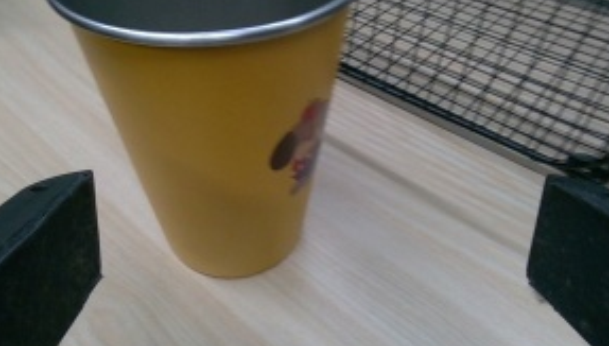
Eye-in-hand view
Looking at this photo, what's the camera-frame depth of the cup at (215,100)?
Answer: 10.9 cm
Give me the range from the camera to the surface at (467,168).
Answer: 23.1 cm
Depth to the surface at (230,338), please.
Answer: 16.6 cm
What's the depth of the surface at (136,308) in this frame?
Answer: 17.1 cm
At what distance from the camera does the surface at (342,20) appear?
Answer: 11.6 cm
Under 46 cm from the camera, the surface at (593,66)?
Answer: yes
